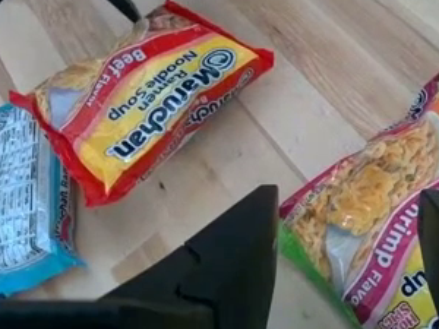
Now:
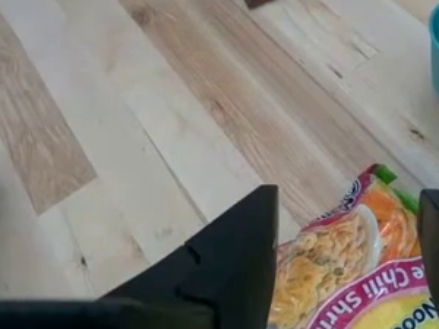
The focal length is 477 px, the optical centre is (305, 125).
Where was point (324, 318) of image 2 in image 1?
[398, 221]
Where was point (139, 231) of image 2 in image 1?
[210, 155]
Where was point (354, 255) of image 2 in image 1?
[425, 161]
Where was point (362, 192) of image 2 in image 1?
[429, 100]
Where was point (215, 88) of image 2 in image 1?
[272, 13]
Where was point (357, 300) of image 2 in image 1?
hidden
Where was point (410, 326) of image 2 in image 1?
out of view
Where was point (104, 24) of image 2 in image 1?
out of view
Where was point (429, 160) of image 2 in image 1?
out of view
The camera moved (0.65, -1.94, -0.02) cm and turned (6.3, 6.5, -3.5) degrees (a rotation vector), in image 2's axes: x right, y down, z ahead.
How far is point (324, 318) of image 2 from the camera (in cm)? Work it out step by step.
In image 1: (398, 221)
Lens distortion: small
With the camera's turn undone = (398, 221) rotated by (-6.3, -6.5, 3.5) degrees = (337, 279)
Disparity in y = 279 − 318 = -39 px
Pixels from centre = 279 − 125 = 154 px
Depth = (focal length × move down − pixels from centre × move ahead) ÷ disparity = (477 × (-1.94) − 154 × (-0.02)) ÷ (-39) = (-925.38 − (-3.08)) ÷ (-39) = -922.3 ÷ (-39) = 23.6 cm
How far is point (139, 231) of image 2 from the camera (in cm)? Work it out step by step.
In image 1: (210, 155)
Lens distortion: small
With the camera's turn undone = (210, 155) rotated by (-6.3, -6.5, 3.5) degrees = (147, 202)
Disparity in y = 202 − 231 = -29 px
Pixels from centre = 202 − 125 = 77 px
Depth = (focal length × move down − pixels from centre × move ahead) ÷ disparity = (477 × (-1.94) − 77 × (-0.02)) ÷ (-29) = (-925.38 − (-1.54)) ÷ (-29) = -923.84 ÷ (-29) = 31.9 cm
